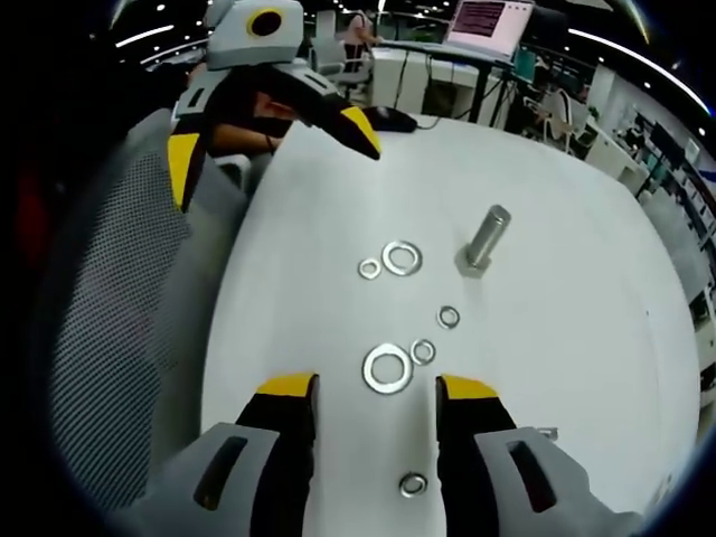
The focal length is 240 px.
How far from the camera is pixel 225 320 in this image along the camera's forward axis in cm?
17.0

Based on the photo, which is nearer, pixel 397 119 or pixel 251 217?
pixel 251 217

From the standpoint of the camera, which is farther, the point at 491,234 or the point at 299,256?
the point at 299,256

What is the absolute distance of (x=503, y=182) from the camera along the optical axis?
0.287 metres

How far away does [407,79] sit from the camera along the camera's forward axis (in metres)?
1.391

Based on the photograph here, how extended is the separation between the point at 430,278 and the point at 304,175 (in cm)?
19.9

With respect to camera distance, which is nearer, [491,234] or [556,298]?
[491,234]

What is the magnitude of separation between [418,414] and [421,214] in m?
0.188

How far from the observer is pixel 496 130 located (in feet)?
1.351

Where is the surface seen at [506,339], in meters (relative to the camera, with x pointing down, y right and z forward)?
(0.054, 0.116, 0.166)

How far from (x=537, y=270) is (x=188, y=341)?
0.343m

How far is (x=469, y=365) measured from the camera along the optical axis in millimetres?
156

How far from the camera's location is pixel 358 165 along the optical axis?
0.287 m

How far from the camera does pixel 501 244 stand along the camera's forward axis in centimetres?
22.1

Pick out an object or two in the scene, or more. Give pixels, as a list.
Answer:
- mesh chair (102, 303)

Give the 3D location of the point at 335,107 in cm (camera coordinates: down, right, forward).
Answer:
(-12.6, -2.3, 14.8)

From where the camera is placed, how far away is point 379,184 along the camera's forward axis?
10.39 inches

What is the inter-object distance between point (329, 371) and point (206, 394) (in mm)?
103
